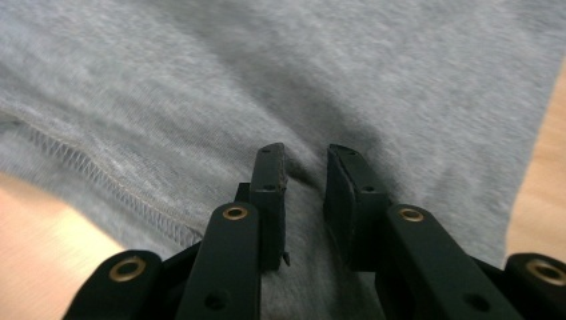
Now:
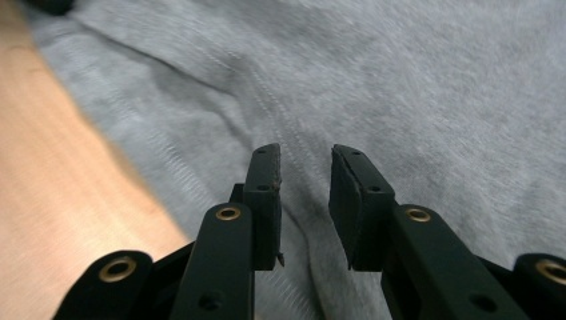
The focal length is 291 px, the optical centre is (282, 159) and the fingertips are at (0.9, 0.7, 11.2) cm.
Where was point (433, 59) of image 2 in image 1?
[345, 27]
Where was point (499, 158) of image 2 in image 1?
[414, 142]
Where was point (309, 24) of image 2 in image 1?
out of view
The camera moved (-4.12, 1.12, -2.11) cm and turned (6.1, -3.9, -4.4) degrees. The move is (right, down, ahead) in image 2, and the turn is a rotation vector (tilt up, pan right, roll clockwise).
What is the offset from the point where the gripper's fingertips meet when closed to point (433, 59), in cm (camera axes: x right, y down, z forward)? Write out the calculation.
In image 1: (345, 27)
Lens distortion: small
Corrected for the turn = (345, 27) rotated by (-6.1, 3.9, 4.4) degrees = (372, 67)
Shift in x = 372 − 433 = -61 px
Pixels from centre = 372 − 282 = 90 px
Depth = (focal length × move right − pixels from centre × move ahead) / shift = (291 × (-4.12) − 90 × (-2.11)) / (-61) = (-1198.92 − (-189.9)) / (-61) = -1009.02 / (-61) = 16.5 cm
Right of the camera = (x − centre x) × depth / focal length = (433 − 282) × 16.5 / 291 = 8.6 cm
Down from the camera = (y − centre y) × depth / focal length = (59 − 159) × 16.5 / 291 = -5.7 cm
From the fingertips = (right, down, depth) − fingertips = (8.6, -5.7, 16.5) − (0.9, 0.7, 11.2) = (7.7, -6.4, 5.3) cm
If I closed now, would that point be between the fingertips? no
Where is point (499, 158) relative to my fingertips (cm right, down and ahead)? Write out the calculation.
In image 1: (414, 142)
Lens distortion: small
Corrected for the turn = (414, 142) rotated by (-6.1, 3.9, 4.4) degrees = (439, 184)
Shift in x = 439 − 499 = -60 px
Pixels from centre = 439 − 282 = 157 px
Depth = (focal length × move right − pixels from centre × move ahead) / shift = (291 × (-4.12) − 157 × (-2.11)) / (-60) = (-1198.92 − (-331.27)) / (-60) = -867.65 / (-60) = 14.5 cm
Right of the camera = (x − centre x) × depth / focal length = (499 − 282) × 14.5 / 291 = 10.8 cm
Down from the camera = (y − centre y) × depth / focal length = (158 − 159) × 14.5 / 291 = 0.0 cm
From the fingertips = (right, down, depth) − fingertips = (10.8, 0.0, 14.5) − (0.9, 0.7, 11.2) = (9.9, -0.7, 3.3) cm
If I closed now, would that point be between the fingertips? no
